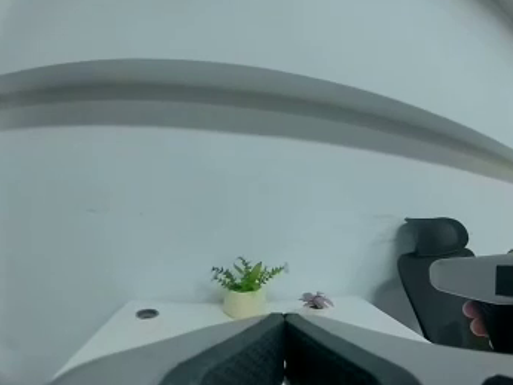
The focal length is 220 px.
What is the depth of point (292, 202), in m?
0.777
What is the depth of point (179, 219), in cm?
67.7
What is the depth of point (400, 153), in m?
0.914
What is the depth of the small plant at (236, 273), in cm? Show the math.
True size ≈ 17.5 cm
Edges: (211, 269), (268, 280)
Size in pixels = sqrt((268 - 211)^2 + (280 - 269)^2) = 58 px
Distance from the camera = focal length * true size / size in pixels = 220 * 17.5 / 58 = 66.4 cm
